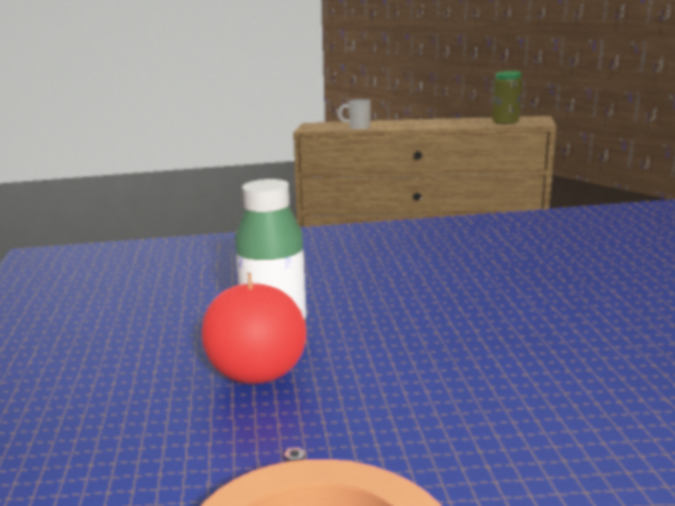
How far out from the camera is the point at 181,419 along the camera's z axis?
442 mm

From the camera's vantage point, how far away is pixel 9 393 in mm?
473

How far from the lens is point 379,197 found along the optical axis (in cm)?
253.1

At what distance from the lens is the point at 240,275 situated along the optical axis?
1.700 feet

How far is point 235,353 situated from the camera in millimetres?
451

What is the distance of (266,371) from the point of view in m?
0.458

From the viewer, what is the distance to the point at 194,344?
0.535 m

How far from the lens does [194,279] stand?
25.63 inches

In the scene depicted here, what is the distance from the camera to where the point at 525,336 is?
1.761ft
